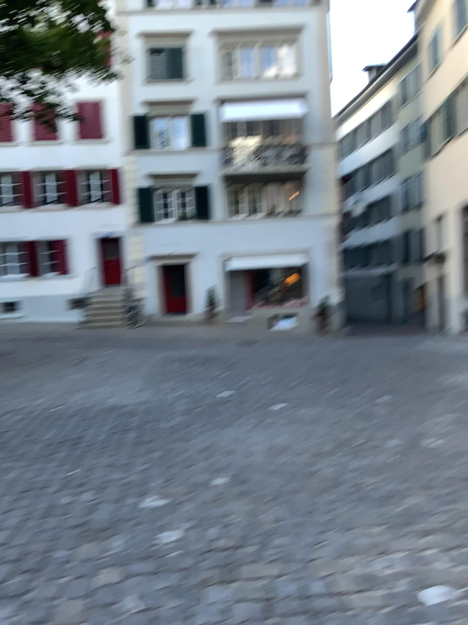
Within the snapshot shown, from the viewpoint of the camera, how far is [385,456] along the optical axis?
12.7 ft

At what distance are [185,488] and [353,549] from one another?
1190 mm

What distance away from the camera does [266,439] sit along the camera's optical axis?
434cm

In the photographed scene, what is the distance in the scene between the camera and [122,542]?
104 inches

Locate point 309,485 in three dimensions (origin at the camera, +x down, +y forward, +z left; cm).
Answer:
(116, 334, -50)

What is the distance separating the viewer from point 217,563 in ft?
7.91

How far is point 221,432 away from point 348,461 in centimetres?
120

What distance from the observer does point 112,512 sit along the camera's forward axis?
2.98 m

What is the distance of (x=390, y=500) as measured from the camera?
3084 millimetres

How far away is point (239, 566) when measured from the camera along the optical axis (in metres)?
2.39

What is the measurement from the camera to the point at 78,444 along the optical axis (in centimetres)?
422

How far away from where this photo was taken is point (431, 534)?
266cm

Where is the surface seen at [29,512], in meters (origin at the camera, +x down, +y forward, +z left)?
(1.21, 3.01, 1.19)

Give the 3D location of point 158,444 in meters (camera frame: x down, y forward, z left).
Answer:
(1.12, 4.19, 0.60)

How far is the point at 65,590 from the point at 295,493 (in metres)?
1.48
